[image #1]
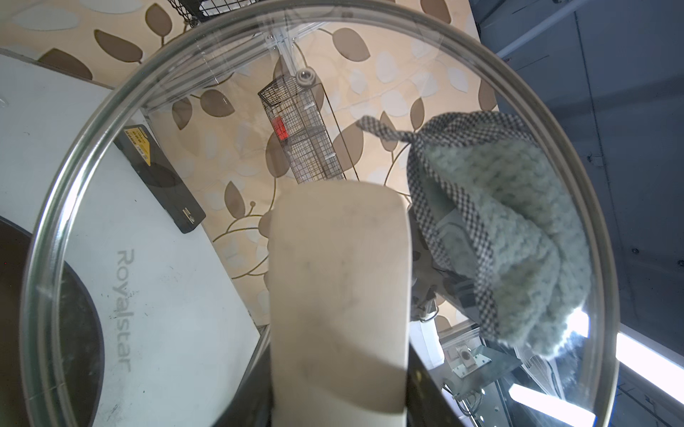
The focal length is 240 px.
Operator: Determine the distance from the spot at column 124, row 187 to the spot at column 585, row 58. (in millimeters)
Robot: 3112mm
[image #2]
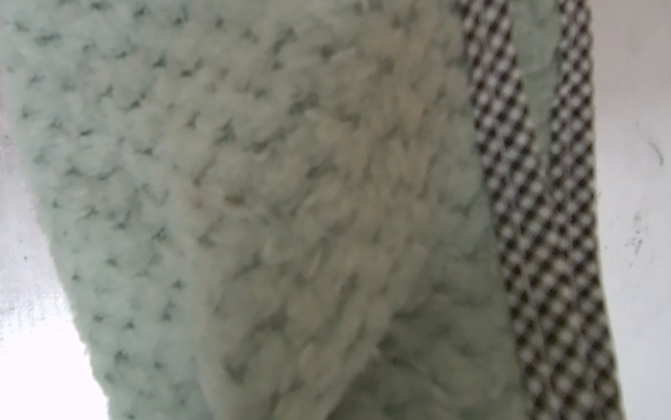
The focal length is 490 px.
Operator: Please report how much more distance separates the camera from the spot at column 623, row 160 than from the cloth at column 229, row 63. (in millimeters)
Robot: 95mm
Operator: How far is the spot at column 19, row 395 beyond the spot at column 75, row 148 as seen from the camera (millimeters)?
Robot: 70mm
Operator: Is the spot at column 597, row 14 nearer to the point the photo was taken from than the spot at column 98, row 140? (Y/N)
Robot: N
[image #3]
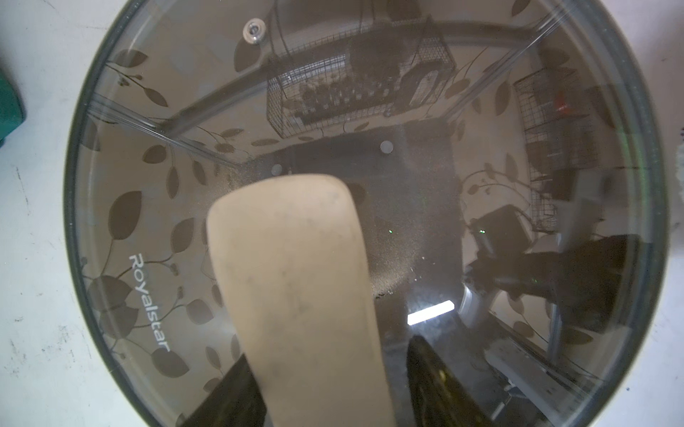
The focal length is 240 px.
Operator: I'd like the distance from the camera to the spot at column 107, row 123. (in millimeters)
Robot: 130mm
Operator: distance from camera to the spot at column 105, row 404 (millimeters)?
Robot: 271mm
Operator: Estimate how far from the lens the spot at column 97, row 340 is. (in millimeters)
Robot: 144mm
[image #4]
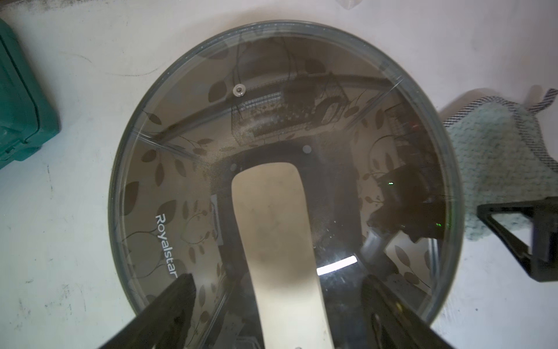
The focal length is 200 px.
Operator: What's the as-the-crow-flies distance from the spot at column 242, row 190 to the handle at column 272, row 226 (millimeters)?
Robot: 25mm
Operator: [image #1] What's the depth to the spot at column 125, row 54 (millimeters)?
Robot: 497mm
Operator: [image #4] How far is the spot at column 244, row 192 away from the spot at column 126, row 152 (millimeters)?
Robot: 144mm
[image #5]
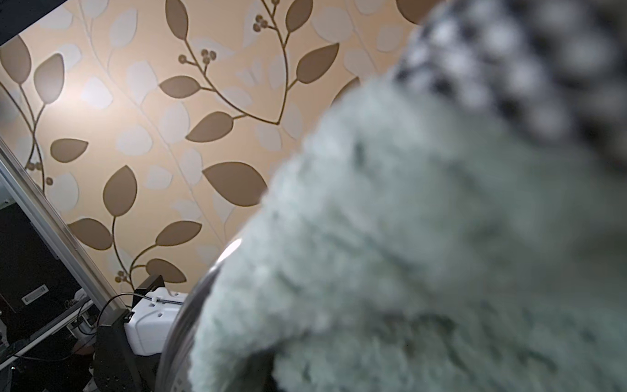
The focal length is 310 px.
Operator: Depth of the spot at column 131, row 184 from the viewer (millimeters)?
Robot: 708mm
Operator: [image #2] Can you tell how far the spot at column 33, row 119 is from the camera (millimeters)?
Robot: 94mm
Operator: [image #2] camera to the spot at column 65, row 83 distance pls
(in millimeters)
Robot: 91mm
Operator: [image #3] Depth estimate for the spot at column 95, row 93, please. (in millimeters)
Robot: 119mm
